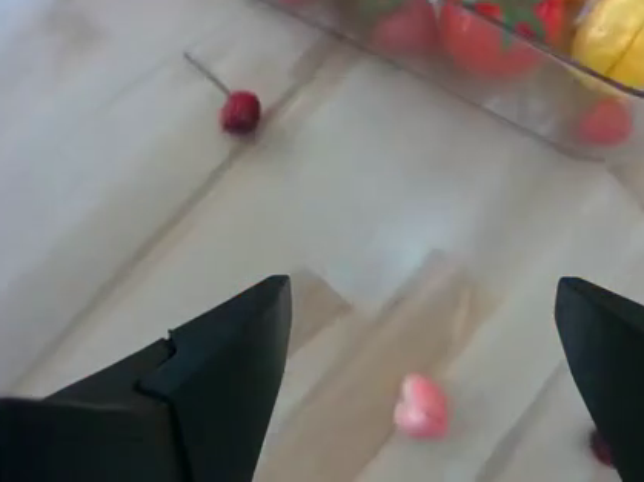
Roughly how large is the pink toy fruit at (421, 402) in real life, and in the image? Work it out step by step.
Real span ≈ 2.7 cm
Opposite edges: (421, 375), (421, 438)
Apparent span = 438 − 375 = 63 px
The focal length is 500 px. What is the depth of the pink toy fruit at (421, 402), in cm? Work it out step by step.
Depth = focal length × real span / apparent span = 500 × 2.7 / 63 = 21.4 cm
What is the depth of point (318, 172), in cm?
24.1
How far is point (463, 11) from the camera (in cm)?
21.5
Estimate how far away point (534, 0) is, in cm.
21.3
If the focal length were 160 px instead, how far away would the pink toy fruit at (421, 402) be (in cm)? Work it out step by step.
Depth = focal length × real span / apparent span = 160 × 2.7 / 63 = 6.9 cm
